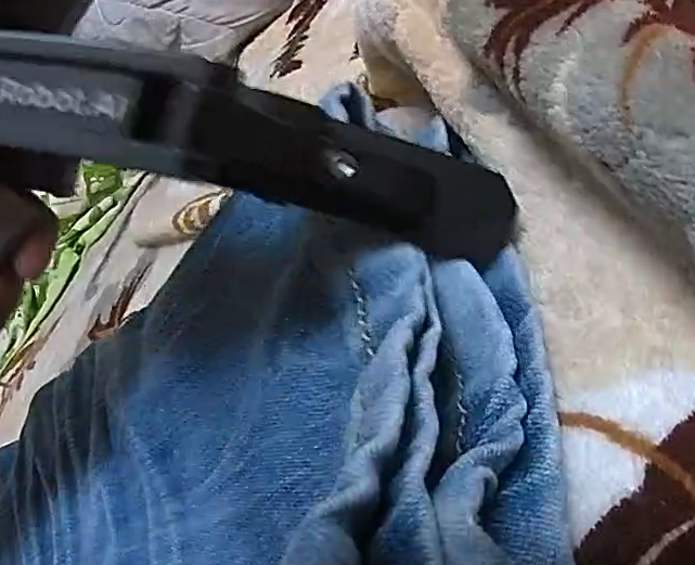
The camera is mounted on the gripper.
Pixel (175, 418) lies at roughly 6.2 in from the camera.
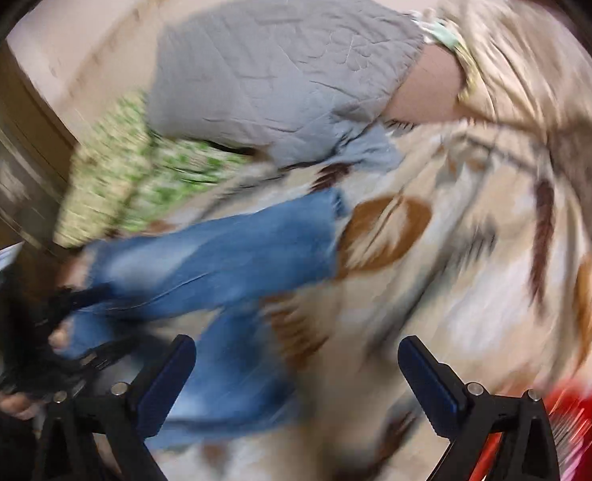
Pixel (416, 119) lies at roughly 15.7 in from the camera.
